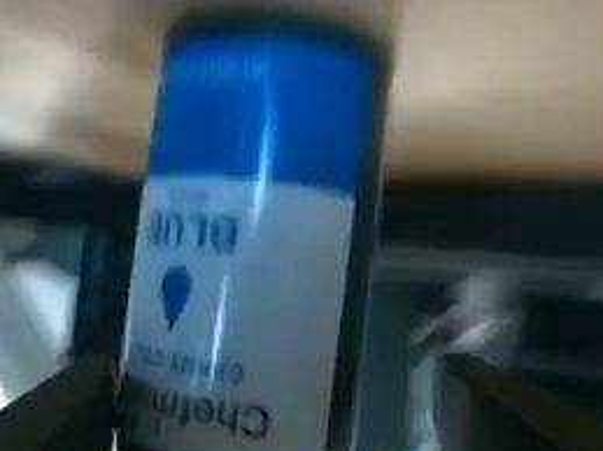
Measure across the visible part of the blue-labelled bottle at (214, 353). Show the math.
Actual size ≈ 3.2 cm
Opposite edges: (123, 344), (354, 368)
Size in the image = √((354 - 123)² + (368 - 344)²) = 232 px
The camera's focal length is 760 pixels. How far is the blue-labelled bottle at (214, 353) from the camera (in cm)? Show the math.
Distance = focal length · actual size / size in the image = 760 · 3.2 / 232 = 10.5 cm
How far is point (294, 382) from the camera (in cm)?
9.9
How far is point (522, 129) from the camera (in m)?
0.144
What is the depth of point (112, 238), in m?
0.279
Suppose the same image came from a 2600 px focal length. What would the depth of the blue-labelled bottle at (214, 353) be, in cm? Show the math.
Distance = focal length · actual size / size in the image = 2600 · 3.2 / 232 = 35.9 cm
